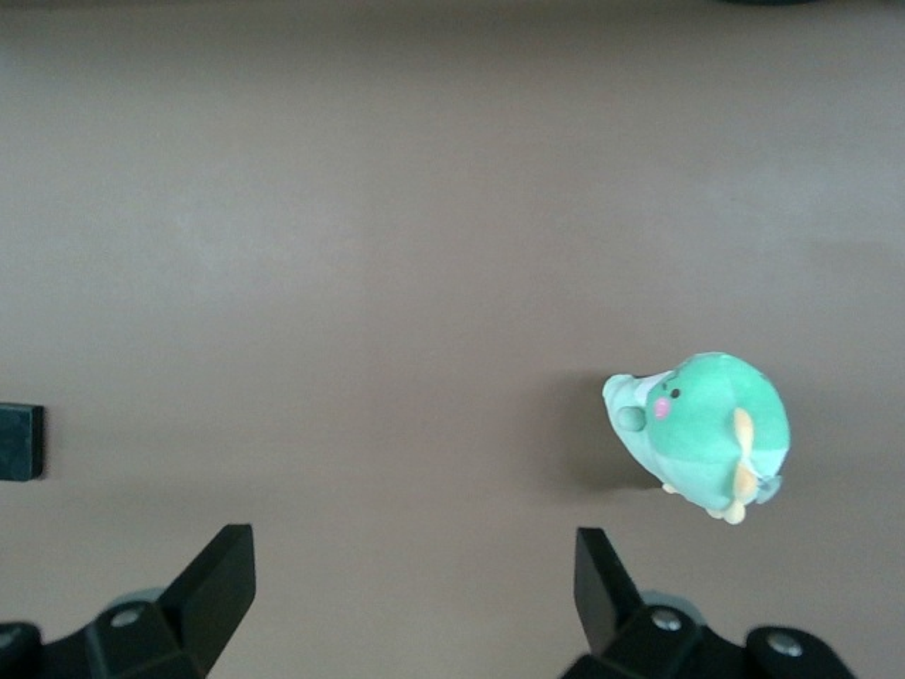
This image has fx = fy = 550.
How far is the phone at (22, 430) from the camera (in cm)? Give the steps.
Actual size ≈ 8.6 cm
Endpoints: (22, 403), (22, 481)
Size in pixels = 481 − 403 = 78 px
Depth = focal length × actual size / size in pixels = 550 × 8.6 / 78 = 60.6 cm
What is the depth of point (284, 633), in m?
0.616
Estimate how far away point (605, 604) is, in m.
0.118
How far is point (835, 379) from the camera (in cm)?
57.2
